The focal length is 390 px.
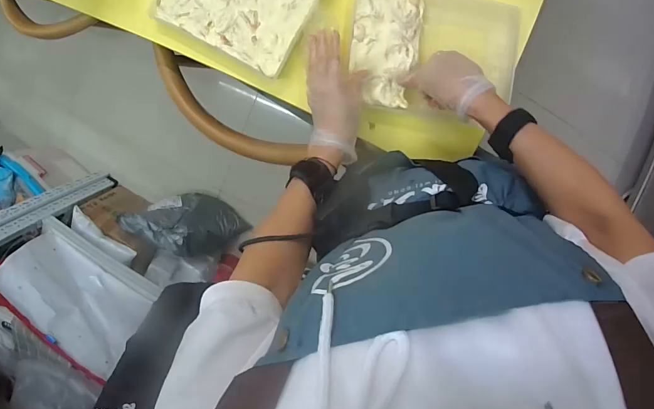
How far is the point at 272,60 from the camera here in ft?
1.664

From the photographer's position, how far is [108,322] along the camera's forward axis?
91.0 centimetres

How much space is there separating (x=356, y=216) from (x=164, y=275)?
1022mm

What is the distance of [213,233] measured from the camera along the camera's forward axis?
4.292ft

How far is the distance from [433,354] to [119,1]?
0.694 meters

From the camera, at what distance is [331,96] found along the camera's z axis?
0.465m

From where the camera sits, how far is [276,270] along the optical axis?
0.414m

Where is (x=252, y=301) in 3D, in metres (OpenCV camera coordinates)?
(-0.061, 0.082, 0.313)

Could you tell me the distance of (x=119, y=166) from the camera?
150.3 cm

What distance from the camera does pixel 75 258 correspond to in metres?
1.014

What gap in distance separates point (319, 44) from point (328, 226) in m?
0.240

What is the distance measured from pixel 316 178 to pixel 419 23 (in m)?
0.260

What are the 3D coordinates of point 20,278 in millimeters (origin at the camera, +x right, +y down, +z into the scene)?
(-822, 228, 793)

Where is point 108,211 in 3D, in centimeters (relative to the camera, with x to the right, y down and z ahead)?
(-80.8, 4.1, 127.1)

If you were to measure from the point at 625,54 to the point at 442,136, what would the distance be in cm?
123.9

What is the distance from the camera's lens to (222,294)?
12.47 inches

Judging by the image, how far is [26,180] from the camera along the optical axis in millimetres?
1141
